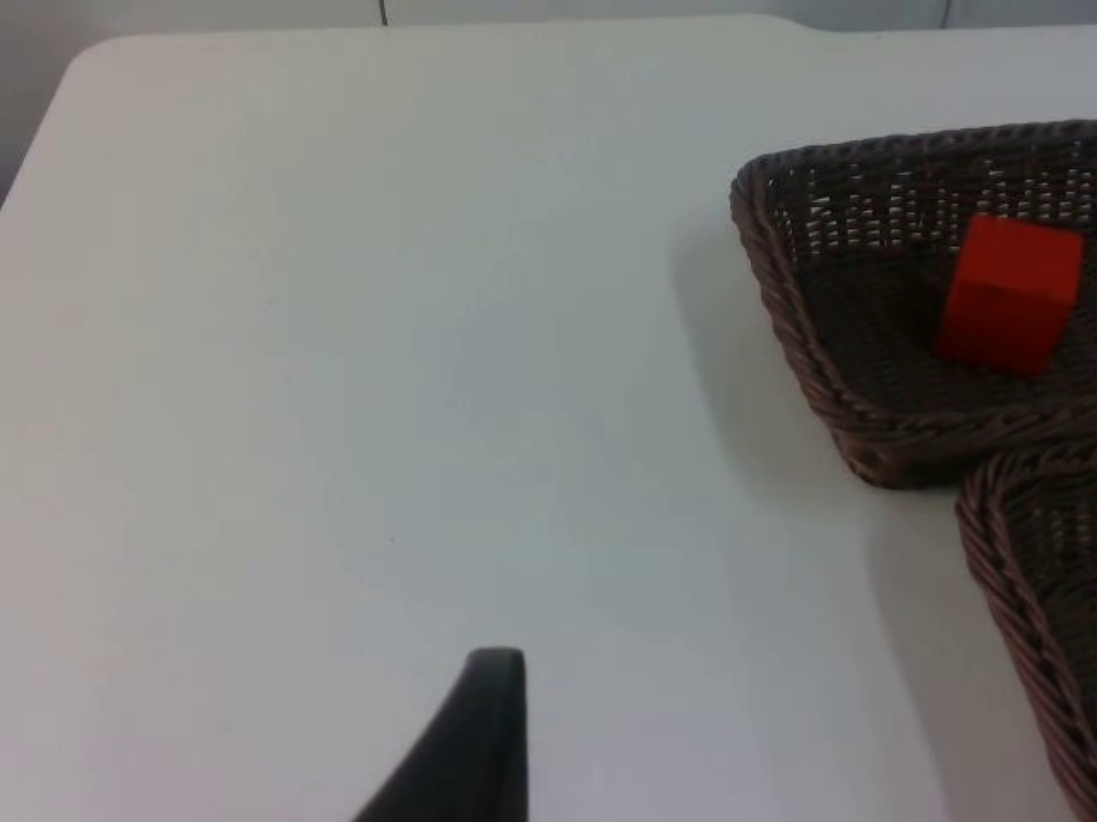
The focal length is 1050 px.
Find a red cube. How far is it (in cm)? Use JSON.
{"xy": [1010, 290], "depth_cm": 46.1}
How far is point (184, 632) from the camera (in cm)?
43.5
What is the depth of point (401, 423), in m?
0.51
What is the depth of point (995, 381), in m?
0.50
